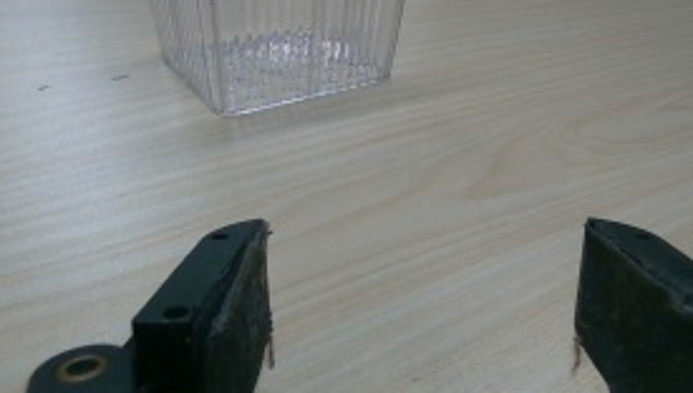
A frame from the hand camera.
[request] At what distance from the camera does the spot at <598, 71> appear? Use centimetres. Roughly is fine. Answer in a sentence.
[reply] The estimated depth of the spot at <598, 71> from the camera is 33 cm.
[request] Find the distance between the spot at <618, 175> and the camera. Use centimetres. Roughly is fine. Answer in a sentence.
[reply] The z-distance from the camera to the spot at <618, 175> is 24 cm.
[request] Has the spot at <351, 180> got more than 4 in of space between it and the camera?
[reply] Yes.
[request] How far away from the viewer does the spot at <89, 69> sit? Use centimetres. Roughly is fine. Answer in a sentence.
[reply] The z-distance from the camera to the spot at <89, 69> is 28 cm.
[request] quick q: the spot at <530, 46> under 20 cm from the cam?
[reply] No.
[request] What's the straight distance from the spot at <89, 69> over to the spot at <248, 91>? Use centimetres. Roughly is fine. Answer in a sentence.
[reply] The estimated distance from the spot at <248, 91> to the spot at <89, 69> is 9 cm.
